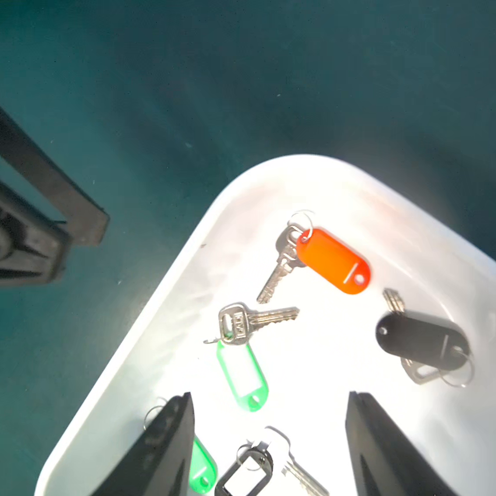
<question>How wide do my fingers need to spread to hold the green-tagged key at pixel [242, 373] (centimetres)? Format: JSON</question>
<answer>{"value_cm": 2.4}</answer>
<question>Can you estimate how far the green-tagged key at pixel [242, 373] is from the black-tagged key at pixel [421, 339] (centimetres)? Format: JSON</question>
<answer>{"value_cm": 11.0}</answer>
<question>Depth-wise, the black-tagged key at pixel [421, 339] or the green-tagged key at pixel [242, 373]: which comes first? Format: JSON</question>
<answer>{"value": "black-tagged key"}</answer>
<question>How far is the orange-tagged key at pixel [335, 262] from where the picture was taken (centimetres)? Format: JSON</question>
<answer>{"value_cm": 17.8}</answer>
